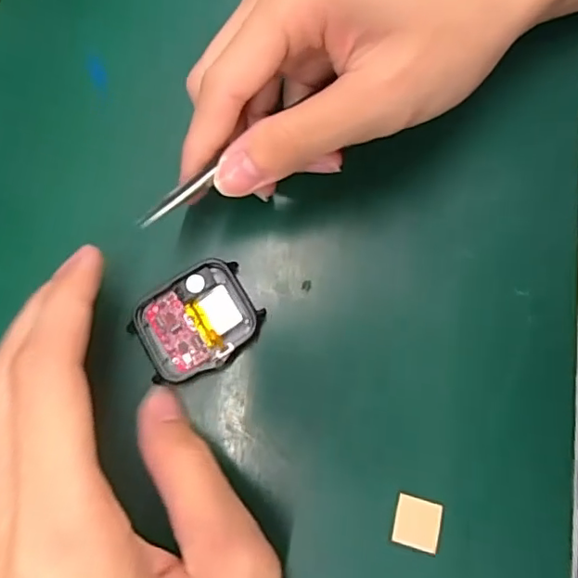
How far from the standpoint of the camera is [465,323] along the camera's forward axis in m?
0.284

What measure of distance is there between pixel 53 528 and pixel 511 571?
0.183m

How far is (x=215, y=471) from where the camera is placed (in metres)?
0.193

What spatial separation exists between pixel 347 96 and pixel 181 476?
136mm

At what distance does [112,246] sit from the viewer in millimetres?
296

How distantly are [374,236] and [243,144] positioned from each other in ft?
0.372

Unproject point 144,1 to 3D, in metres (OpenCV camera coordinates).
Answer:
(-0.080, -0.159, 0.277)

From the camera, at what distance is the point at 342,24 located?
181mm

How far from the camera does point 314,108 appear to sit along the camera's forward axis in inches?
7.43

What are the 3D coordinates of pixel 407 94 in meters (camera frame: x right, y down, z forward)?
(0.041, -0.070, 0.186)

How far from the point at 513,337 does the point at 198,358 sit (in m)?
0.153

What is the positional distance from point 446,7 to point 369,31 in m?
0.032

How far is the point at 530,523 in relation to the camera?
0.847 ft

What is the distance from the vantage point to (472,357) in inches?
11.09

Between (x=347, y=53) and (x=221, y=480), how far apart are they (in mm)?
150

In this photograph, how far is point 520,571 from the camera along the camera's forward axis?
9.82 inches

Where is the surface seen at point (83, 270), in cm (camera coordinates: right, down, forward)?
(-6.9, -0.9, 18.6)

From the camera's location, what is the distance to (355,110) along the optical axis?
187mm
